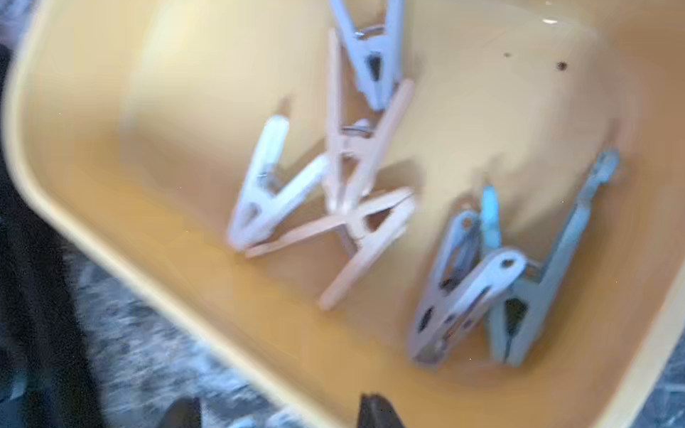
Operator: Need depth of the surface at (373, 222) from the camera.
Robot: The camera sees the surface at (373, 222) at a depth of 20.3 centimeters.
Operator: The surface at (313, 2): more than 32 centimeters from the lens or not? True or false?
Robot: False
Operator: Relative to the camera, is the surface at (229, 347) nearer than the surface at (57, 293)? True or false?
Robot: True
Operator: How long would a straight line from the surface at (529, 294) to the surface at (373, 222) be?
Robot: As the crow flies, the surface at (529, 294) to the surface at (373, 222) is 6.0 centimeters.
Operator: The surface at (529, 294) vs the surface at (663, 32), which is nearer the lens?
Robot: Of the surface at (529, 294) and the surface at (663, 32), the shallower in depth is the surface at (663, 32).
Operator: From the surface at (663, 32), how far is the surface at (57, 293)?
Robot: The distance of the surface at (663, 32) from the surface at (57, 293) is about 28.4 centimeters.
